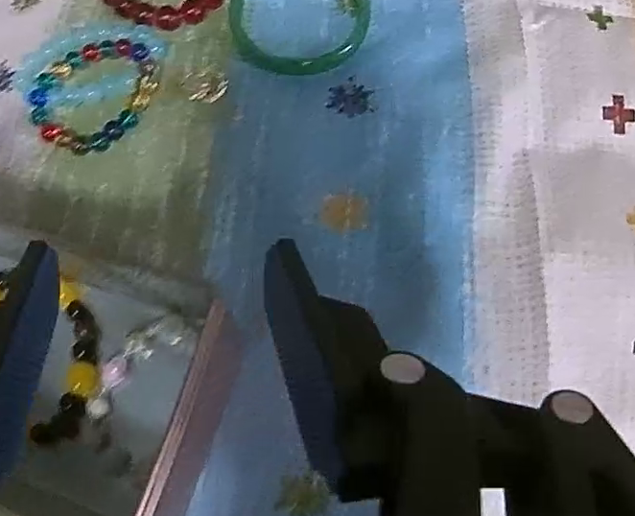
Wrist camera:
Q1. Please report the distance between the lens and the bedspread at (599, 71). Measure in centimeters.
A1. 27.2

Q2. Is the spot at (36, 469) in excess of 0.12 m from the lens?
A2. yes

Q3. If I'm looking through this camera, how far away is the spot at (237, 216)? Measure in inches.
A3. 10.0

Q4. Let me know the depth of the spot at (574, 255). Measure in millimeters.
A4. 242

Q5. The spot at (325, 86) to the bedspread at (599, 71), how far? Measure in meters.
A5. 0.147

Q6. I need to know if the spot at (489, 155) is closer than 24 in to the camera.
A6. yes

